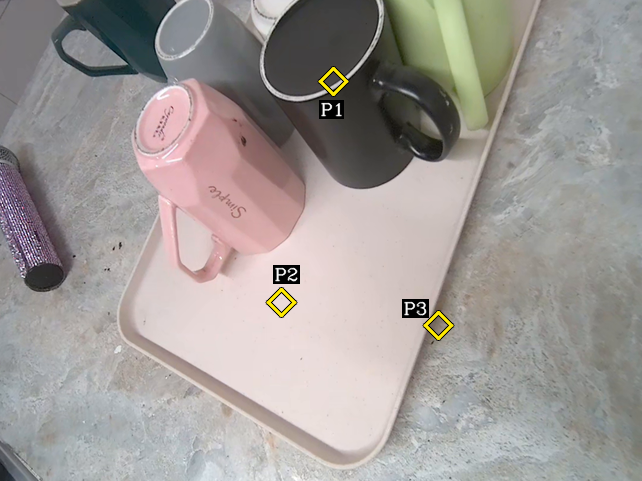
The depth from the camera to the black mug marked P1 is 22.8 centimeters.
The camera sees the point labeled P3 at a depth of 25.3 centimeters.
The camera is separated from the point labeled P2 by 30.6 centimeters.
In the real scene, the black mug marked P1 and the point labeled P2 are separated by 15.3 centimeters, point to point.
